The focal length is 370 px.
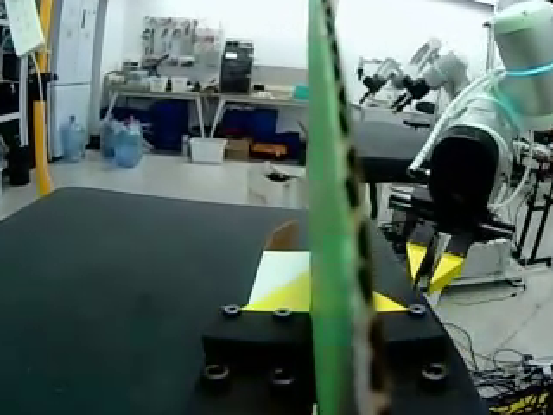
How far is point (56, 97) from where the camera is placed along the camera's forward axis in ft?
10.97

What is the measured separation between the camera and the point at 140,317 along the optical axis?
372mm

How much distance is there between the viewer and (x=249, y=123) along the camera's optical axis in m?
4.45

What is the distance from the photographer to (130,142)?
11.633 feet

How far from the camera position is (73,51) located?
11.485ft

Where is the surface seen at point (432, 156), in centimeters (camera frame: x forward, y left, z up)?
(33.7, -15.5, 4.8)

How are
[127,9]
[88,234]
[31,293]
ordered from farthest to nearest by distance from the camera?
[127,9] → [88,234] → [31,293]

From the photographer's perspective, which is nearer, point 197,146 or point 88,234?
point 88,234

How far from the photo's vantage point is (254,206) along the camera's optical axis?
722 mm

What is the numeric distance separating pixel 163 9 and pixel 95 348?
5.17 meters

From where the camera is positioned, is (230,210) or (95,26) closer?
(230,210)

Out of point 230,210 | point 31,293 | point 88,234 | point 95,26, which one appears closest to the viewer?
point 31,293

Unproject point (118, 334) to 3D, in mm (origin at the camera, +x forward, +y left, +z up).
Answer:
(338, 165, -136)

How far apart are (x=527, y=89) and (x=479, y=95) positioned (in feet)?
0.27

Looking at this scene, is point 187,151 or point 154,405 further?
point 187,151

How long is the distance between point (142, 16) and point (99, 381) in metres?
5.30

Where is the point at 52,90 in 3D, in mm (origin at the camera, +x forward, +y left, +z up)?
(3281, 2478, 1117)

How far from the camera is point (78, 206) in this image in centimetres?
63.1

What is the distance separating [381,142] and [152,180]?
7.863 feet

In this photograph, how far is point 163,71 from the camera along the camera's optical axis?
458.0 cm

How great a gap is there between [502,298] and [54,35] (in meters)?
4.56

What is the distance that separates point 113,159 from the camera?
382.6 cm

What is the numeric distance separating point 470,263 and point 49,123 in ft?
13.30
